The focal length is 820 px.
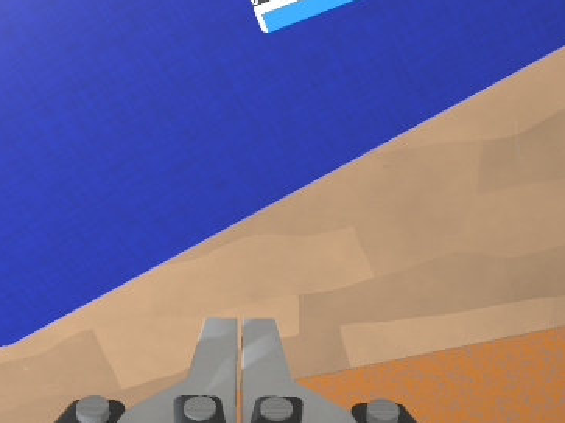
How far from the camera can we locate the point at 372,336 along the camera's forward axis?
457mm

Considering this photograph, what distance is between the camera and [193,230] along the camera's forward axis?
1.376 ft

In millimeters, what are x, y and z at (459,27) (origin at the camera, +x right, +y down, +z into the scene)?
(82, -85, 376)

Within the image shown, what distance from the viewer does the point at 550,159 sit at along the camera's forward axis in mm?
411

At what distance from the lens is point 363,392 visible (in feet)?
5.482

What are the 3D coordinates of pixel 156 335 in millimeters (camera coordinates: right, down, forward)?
(-69, 68, 449)

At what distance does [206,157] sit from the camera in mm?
400

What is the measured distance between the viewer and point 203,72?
14.94 inches

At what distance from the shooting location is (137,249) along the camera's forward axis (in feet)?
1.387

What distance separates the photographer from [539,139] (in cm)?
40.5

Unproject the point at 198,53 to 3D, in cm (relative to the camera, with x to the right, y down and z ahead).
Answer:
(-3.9, -7.3, 37.5)

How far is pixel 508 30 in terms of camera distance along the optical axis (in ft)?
1.240
